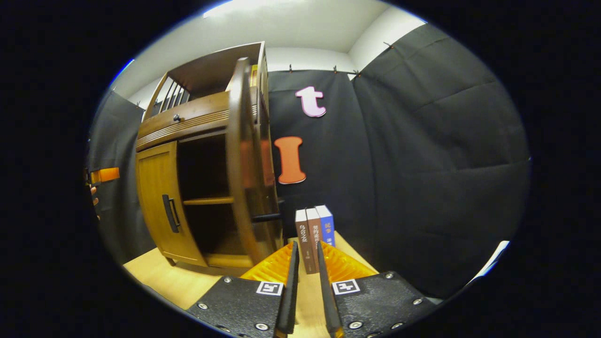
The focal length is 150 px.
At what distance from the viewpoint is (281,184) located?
96.0cm

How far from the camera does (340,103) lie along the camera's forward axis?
3.348 feet

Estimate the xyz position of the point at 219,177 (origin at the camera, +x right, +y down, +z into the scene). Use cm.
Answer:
(-46.4, 3.0, 74.0)

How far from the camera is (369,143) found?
39.29 inches

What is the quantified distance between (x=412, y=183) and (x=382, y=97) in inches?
26.76

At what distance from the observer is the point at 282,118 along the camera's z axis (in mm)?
973

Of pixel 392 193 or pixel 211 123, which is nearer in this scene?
pixel 211 123

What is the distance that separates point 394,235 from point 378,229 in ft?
0.55

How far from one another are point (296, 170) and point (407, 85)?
3.146ft

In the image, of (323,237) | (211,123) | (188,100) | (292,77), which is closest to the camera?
(211,123)

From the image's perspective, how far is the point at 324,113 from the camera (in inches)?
39.56

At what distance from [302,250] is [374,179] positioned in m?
0.78

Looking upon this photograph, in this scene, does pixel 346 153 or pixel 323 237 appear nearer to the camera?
pixel 323 237

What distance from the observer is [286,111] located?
978 millimetres

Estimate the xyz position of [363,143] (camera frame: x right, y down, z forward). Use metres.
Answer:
(0.431, -0.236, 0.993)

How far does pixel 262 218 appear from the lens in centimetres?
16.2

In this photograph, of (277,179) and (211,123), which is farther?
(277,179)

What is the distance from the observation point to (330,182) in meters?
0.97

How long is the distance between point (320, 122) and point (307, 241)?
86.5cm

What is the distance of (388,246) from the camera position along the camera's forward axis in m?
0.80

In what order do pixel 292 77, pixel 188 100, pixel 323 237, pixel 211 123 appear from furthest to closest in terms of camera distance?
1. pixel 292 77
2. pixel 188 100
3. pixel 323 237
4. pixel 211 123

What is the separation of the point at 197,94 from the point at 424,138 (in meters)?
1.49

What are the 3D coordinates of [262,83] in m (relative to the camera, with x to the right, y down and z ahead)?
(-0.173, -0.433, 0.519)
